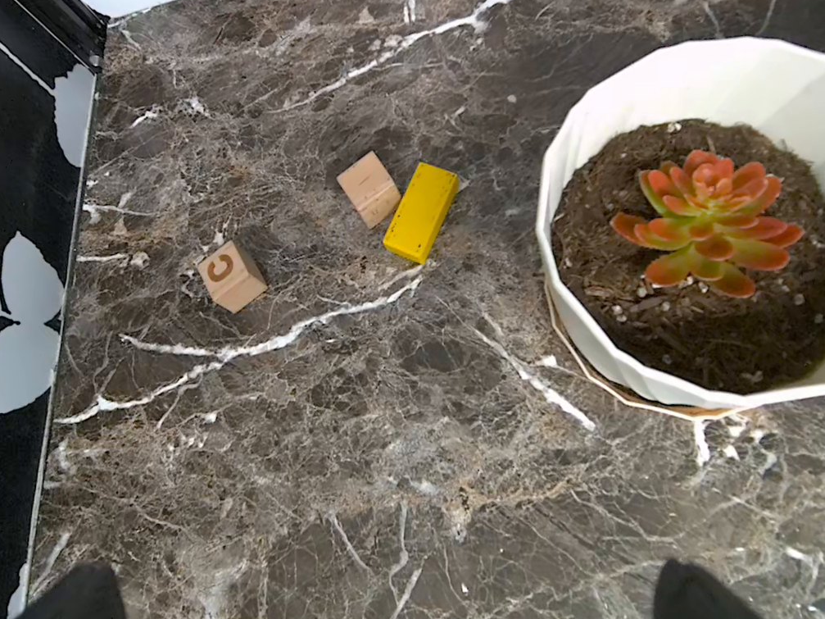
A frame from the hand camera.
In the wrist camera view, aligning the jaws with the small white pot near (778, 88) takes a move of 16.4 centimeters right and 5.0 centimeters up.
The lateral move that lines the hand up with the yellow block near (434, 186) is 3.2 centimeters right.
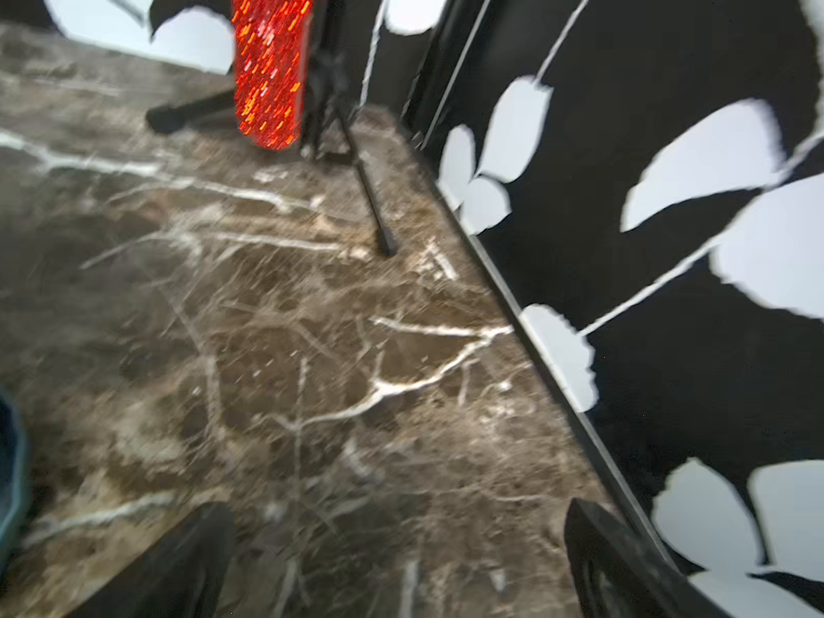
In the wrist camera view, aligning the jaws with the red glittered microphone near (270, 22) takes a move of 6.2 centimeters left and 13.3 centimeters up.
